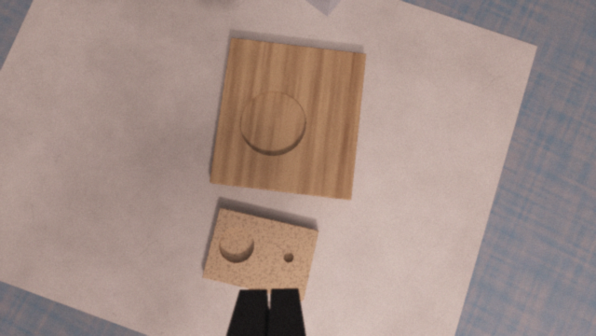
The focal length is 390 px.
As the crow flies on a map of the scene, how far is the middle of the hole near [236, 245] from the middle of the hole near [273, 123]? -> 8.7 centimetres
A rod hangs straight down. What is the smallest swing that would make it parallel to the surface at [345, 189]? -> 90 deg
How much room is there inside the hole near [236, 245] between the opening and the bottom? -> 0.6 centimetres
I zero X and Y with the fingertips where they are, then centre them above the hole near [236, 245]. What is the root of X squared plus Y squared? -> 3.3 centimetres
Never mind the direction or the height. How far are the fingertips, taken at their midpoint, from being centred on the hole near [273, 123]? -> 9.3 centimetres
